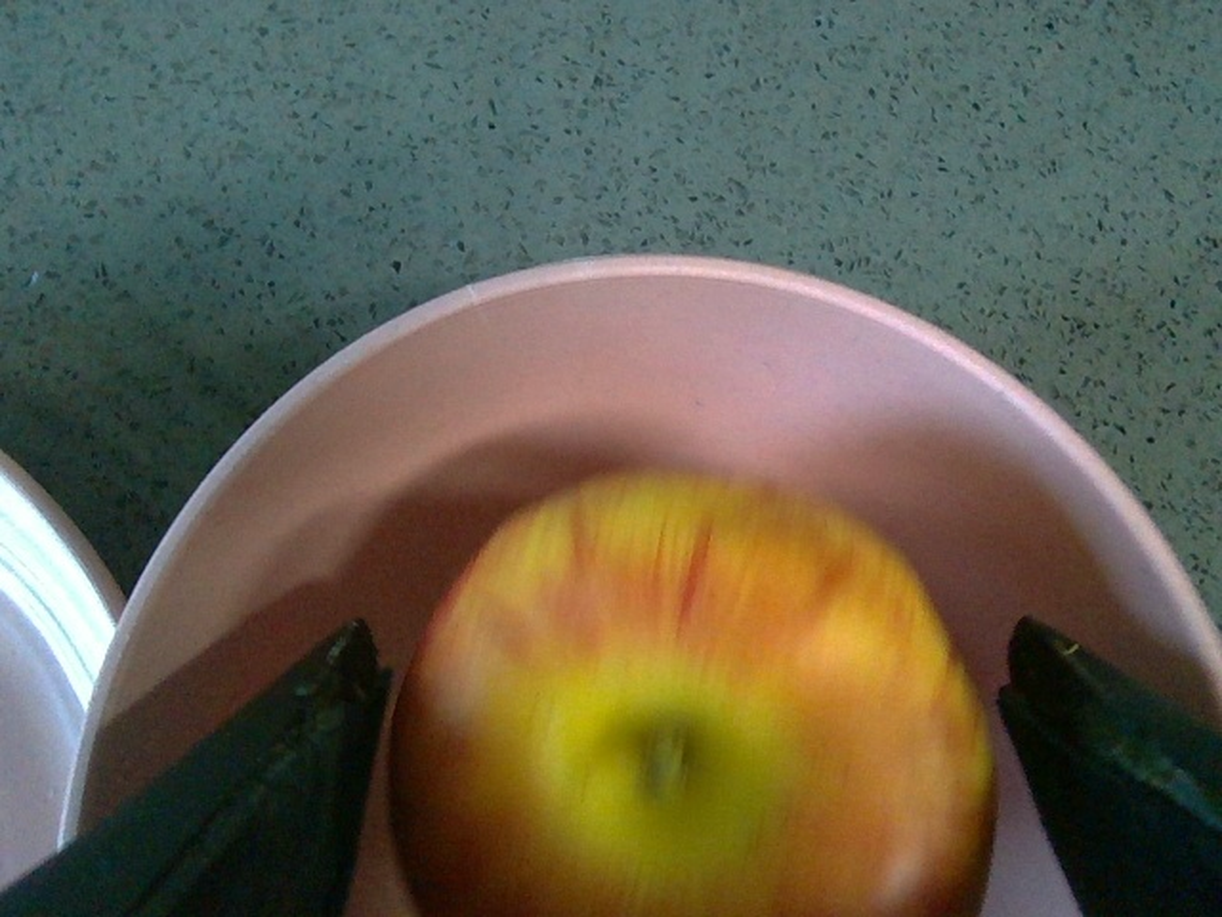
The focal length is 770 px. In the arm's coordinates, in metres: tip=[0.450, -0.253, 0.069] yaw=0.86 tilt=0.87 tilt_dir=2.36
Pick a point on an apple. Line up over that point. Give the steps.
Apple: pixel (692, 736)
Where the gripper would land: (677, 629)
Error right in the picture: about -0.003 m
Error up in the picture: about -0.013 m
Picture right, in the arm's axes = (cos(yaw), sin(yaw)) = (cos(0.86), sin(0.86)) = (0.652, 0.758)
Picture up, in the arm's axes = (-sin(yaw), cos(yaw)) = (-0.758, 0.652)
Move = error right * picture right + error up * picture up = -0.003 * (0.652, 0.758) + (-0.013) * (-0.758, 0.652) = (0.008, -0.011) m
New position = tip + move = (0.450, -0.253) + (0.008, -0.011) = (0.458, -0.264) m
Distance to move = sqrt(0.008^2 + (-0.011)^2) = 0.014 m
Lined up already (within 0.02 m)? 0.014 < 0.02, so yes
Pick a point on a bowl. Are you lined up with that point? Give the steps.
Bowl: pixel (631, 365)
Where the gripper would land: (677, 629)
Error right in the picture: about -0.007 m
Error up in the picture: about 0.039 m
Picture right, in the arm's axes = (cos(yaw), sin(yaw)) = (cos(0.86), sin(0.86)) = (0.652, 0.758)
Picture up, in the arm's axes = (-sin(yaw), cos(yaw)) = (-0.758, 0.652)
Move = error right * picture right + error up * picture up = -0.007 * (0.652, 0.758) + 0.039 * (-0.758, 0.652) = (-0.034, 0.020) m
New position = tip + move = (0.450, -0.253) + (-0.034, 0.020) = (0.416, -0.233) m
Distance to move = sqrt((-0.034)^2 + 0.020^2) = 0.039 m
Lined up (within 0.02 m)? 0.039 >= 0.02, so no
